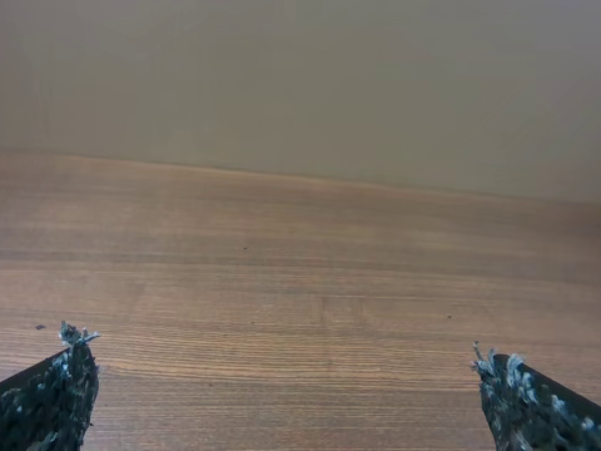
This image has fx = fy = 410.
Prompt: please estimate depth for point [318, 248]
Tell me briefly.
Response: Point [318, 248] lies at roughly 0.457 meters from the camera.

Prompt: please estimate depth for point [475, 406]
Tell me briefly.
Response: Point [475, 406] lies at roughly 0.302 meters from the camera.

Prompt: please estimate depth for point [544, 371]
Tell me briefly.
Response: Point [544, 371] lies at roughly 0.342 meters from the camera.

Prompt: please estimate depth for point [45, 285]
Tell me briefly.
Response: Point [45, 285] lies at roughly 0.349 meters from the camera.

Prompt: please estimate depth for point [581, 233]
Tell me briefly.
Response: Point [581, 233] lies at roughly 0.587 meters from the camera.

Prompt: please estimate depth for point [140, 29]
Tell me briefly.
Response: Point [140, 29] lies at roughly 0.516 meters from the camera.

